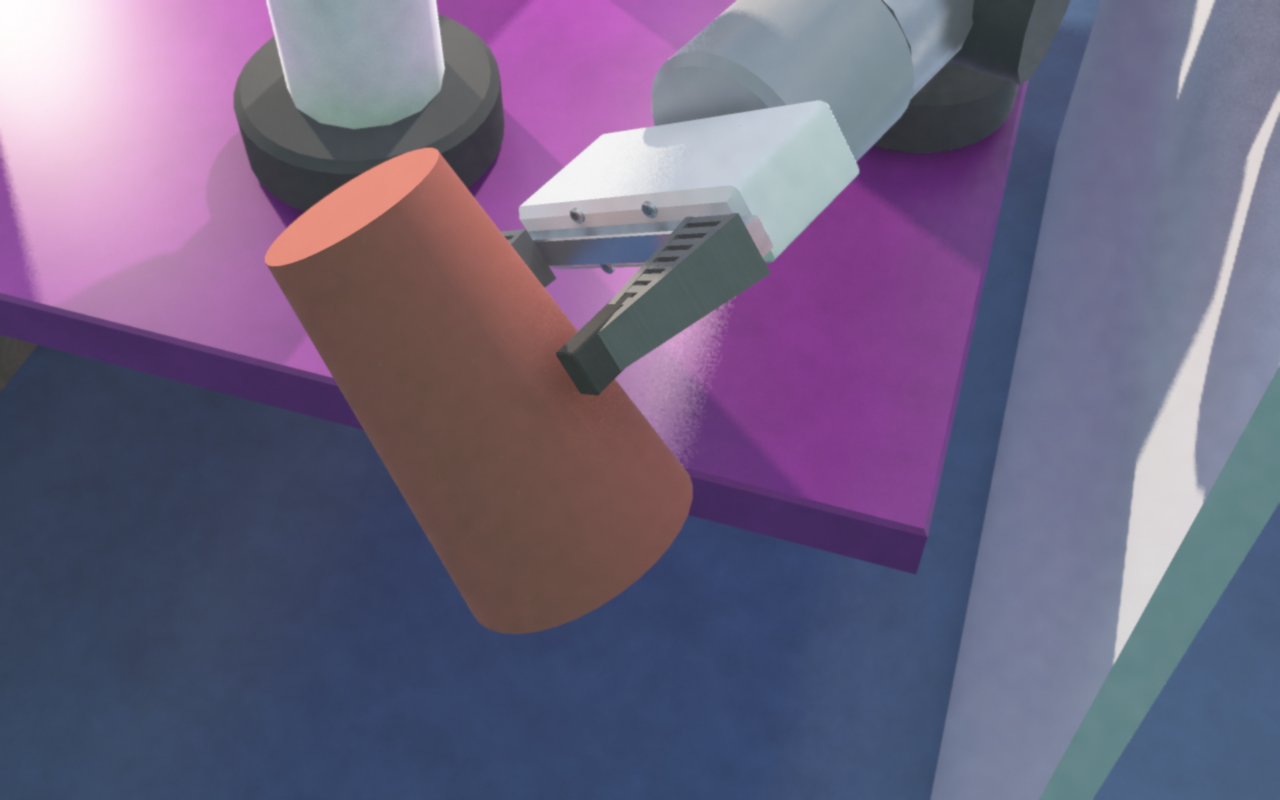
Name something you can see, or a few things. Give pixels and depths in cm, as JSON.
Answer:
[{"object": "cup", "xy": [478, 397], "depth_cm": 34.0}]

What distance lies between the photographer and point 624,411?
1.211 feet

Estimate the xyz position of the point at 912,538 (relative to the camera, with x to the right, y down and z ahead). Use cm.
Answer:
(10.1, 5.2, 51.8)

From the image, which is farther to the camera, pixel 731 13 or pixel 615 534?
pixel 731 13

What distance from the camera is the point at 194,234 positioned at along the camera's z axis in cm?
61.1

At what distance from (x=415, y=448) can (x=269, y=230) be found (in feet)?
0.98

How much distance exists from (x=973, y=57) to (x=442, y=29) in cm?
27.8

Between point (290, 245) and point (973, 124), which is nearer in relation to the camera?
point (290, 245)

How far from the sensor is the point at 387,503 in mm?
1387

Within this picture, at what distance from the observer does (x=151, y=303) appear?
1.919 feet

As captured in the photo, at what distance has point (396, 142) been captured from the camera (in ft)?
1.96

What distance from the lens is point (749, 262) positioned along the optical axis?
1.158 ft

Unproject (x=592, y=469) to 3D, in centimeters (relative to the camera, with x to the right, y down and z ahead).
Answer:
(-1.2, 1.8, 35.5)

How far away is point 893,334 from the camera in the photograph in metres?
0.57

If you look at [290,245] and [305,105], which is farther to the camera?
[305,105]

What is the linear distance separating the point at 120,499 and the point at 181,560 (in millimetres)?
104

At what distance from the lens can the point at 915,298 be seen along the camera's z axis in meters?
0.59

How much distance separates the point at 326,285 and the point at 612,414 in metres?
0.08
